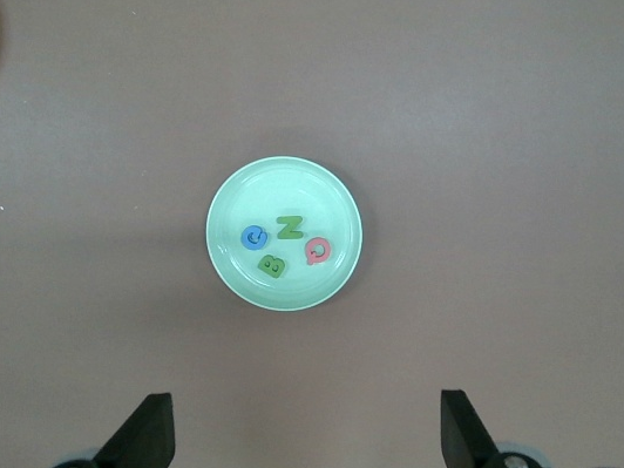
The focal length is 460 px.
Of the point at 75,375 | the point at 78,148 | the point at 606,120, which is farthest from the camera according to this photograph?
the point at 75,375

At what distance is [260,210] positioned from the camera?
0.598m

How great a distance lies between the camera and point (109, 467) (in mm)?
116

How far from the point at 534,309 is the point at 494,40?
35.1 centimetres

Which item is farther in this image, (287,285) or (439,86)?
(287,285)

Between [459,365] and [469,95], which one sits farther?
[459,365]

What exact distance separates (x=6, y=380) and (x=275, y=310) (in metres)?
0.411

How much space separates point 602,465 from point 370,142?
56.2 cm

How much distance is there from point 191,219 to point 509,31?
468 mm

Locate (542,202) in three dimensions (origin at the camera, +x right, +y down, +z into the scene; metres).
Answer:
(0.298, -0.041, 0.570)

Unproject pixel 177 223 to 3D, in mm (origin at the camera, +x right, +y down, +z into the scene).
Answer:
(-177, -14, 612)

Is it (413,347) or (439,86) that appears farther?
(413,347)

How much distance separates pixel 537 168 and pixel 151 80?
1.656ft

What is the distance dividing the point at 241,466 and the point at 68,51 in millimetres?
609

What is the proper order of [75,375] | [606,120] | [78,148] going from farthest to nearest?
[75,375] > [78,148] > [606,120]

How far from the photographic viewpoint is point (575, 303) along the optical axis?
23.07 inches

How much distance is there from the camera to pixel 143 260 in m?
0.623

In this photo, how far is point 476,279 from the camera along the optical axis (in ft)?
1.942

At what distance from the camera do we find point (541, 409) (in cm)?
61.2

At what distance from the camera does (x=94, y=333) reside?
64.6 centimetres

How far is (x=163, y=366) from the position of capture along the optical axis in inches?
25.40

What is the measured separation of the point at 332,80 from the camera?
568 millimetres

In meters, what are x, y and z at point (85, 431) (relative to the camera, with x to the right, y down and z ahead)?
(-0.328, 0.286, 0.670)
